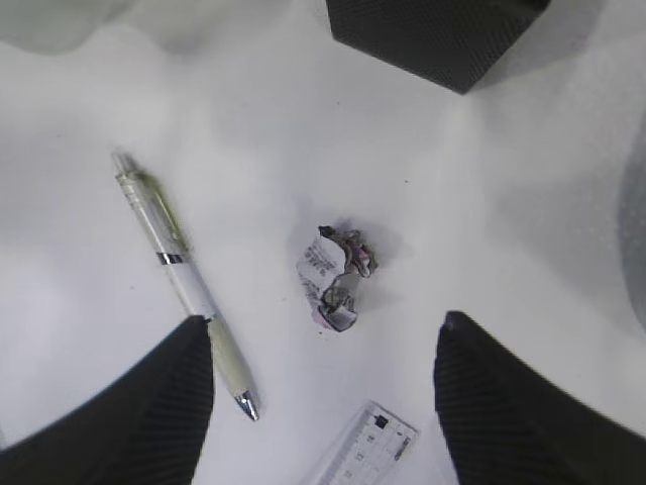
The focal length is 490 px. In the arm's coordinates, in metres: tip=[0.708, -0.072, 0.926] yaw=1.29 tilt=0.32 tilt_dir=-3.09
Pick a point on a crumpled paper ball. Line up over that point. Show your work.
Crumpled paper ball: pixel (337, 275)
Spot straight below the gripper: (339, 252)
Offset right in the image ~ 0.000 m
Offset up in the image ~ -0.010 m
Image right, in the arm's axes = (cos(yaw), sin(yaw)) = (cos(1.29), sin(1.29)) = (0.277, 0.961)
Image up, in the arm's axes = (-sin(yaw), cos(yaw)) = (-0.961, 0.277)
Move = offset right * image right + offset up * image up = 0.000 * (0.277, 0.961) + (-0.010) * (-0.961, 0.277) = (0.010, -0.003) m
Goal = tip + move = (0.708, -0.072) + (0.010, -0.003) = (0.718, -0.075) m
Distance to move = sqrt(0.010**2 + (-0.003)**2) = 0.010 m
Lined up to begin with (within 0.02 m)? 0.010 < 0.02, so yes
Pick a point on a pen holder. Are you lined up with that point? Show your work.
Pen holder: pixel (434, 35)
Spot straight below the gripper: (339, 252)
Offset right in the image ~ 0.036 m
Offset up in the image ~ 0.085 m
Image right, in the arm's axes = (cos(yaw), sin(yaw)) = (cos(1.29), sin(1.29)) = (0.277, 0.961)
Image up, in the arm's axes = (-sin(yaw), cos(yaw)) = (-0.961, 0.277)
Move = offset right * image right + offset up * image up = 0.036 * (0.277, 0.961) + 0.085 * (-0.961, 0.277) = (-0.072, 0.058) m
Goal = tip + move = (0.708, -0.072) + (-0.072, 0.058) = (0.636, -0.014) m
Distance to move = sqrt((-0.072)**2 + 0.058**2) = 0.092 m
Lined up (within 0.02 m)? 0.092 >= 0.02, so no
